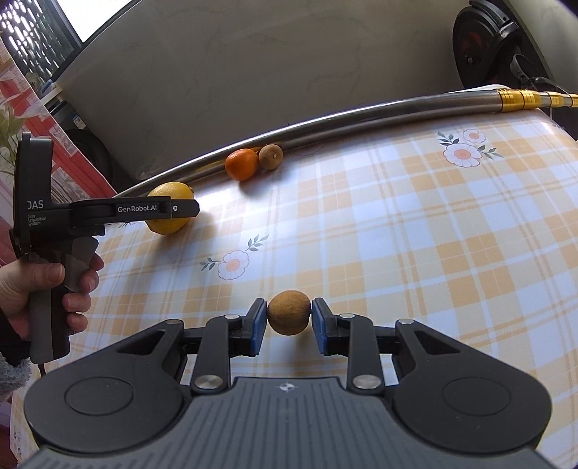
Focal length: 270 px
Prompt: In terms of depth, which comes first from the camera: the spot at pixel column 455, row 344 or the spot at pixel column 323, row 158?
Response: spot at pixel column 455, row 344

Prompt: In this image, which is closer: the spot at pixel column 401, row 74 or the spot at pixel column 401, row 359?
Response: spot at pixel column 401, row 359

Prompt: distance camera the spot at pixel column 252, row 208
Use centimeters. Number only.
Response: 26.9

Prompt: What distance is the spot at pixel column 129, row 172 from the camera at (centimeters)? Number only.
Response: 152.8

